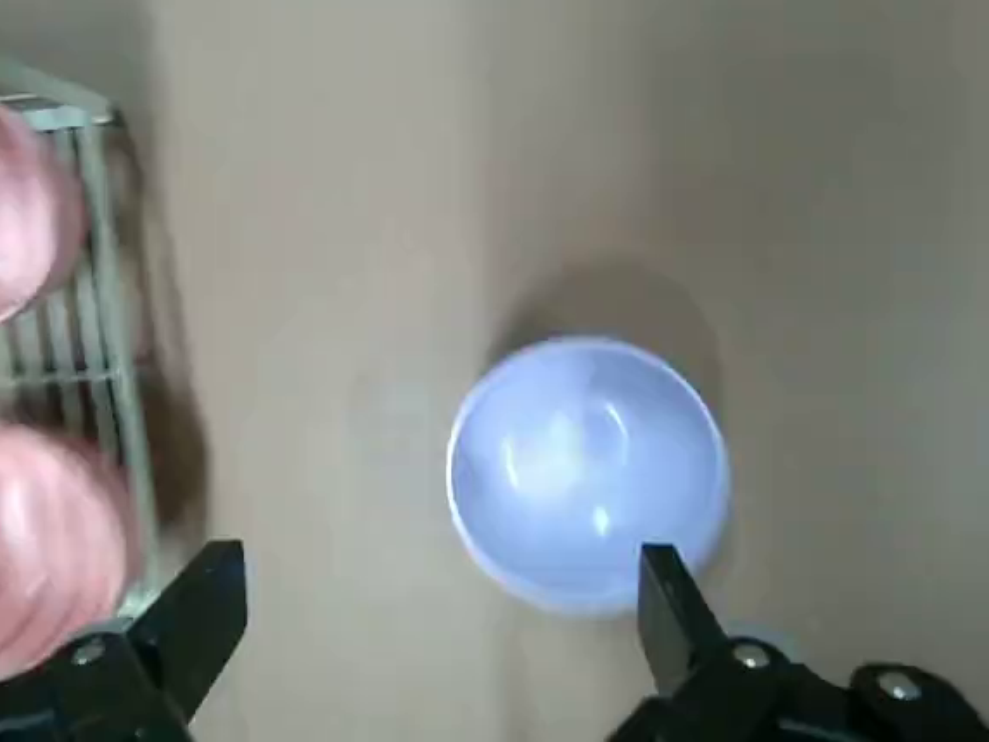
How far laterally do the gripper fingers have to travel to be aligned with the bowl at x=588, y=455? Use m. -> right by 0.060
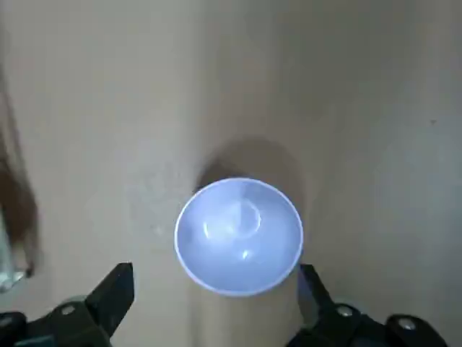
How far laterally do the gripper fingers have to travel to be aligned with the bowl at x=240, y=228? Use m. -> right by 0.015
